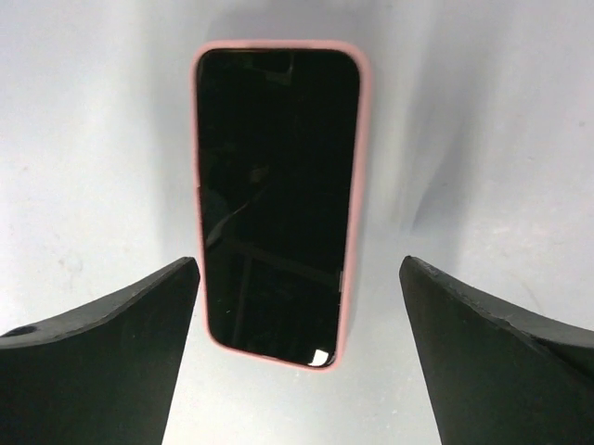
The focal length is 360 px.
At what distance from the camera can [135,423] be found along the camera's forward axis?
0.10 meters

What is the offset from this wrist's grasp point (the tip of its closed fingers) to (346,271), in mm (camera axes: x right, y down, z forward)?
(25, 9, 24)

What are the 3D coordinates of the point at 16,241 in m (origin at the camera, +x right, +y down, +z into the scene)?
(-0.178, 0.016, 0.234)

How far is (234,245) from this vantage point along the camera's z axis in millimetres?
180

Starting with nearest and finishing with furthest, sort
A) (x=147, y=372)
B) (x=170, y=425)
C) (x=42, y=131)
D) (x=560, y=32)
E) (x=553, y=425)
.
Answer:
(x=553, y=425), (x=147, y=372), (x=560, y=32), (x=42, y=131), (x=170, y=425)

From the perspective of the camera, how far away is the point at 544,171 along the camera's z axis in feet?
0.47

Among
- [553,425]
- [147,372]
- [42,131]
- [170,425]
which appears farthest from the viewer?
[170,425]

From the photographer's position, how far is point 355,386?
0.20 m

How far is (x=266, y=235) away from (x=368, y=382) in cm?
9.9

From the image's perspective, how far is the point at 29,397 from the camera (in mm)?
61

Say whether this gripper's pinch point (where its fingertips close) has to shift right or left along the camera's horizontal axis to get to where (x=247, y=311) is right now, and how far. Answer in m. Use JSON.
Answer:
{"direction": "left", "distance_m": 0.024}

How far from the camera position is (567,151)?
0.14m

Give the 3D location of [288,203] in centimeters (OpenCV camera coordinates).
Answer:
(-0.4, -0.6, 16.6)

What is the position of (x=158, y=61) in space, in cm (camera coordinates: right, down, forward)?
(-6.5, -7.3, 17.4)

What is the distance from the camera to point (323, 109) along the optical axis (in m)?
0.15

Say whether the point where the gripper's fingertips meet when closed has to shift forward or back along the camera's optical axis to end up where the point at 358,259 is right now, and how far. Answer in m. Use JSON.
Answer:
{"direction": "forward", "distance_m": 0.027}

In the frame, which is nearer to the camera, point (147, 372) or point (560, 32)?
point (147, 372)

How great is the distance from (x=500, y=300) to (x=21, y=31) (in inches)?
9.53

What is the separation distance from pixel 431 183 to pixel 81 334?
0.14 meters

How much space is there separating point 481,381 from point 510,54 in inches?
4.64

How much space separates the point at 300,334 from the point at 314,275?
3.5 cm

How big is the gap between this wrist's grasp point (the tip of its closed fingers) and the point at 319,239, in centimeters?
2.3

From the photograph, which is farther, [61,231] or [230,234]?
[61,231]

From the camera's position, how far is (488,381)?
81 mm

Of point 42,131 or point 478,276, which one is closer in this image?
point 478,276

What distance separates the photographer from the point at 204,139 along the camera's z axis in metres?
0.17

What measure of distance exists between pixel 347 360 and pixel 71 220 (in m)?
0.18
